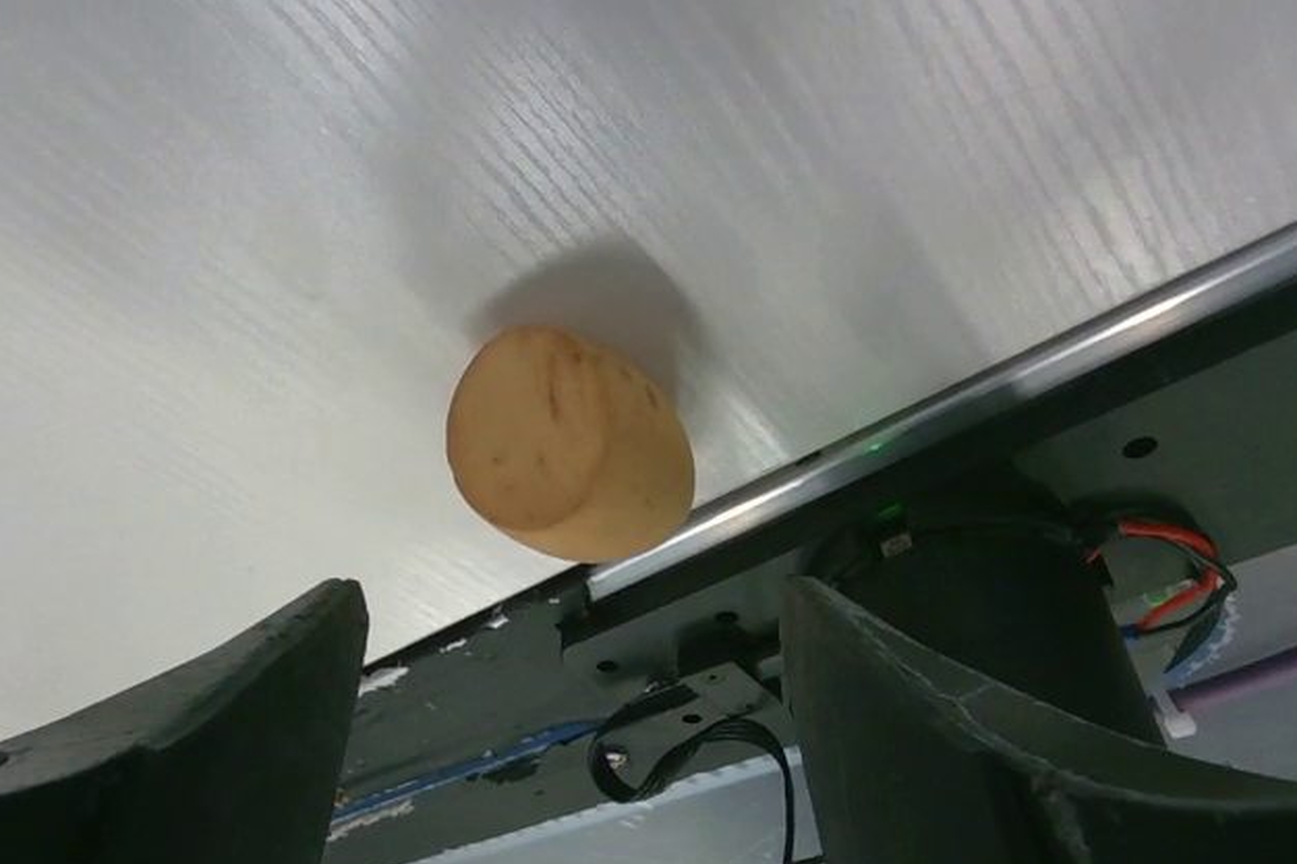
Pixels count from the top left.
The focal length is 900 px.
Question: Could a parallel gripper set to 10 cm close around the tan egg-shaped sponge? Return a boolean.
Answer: true

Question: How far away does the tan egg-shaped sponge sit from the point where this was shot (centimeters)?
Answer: 15.6 cm

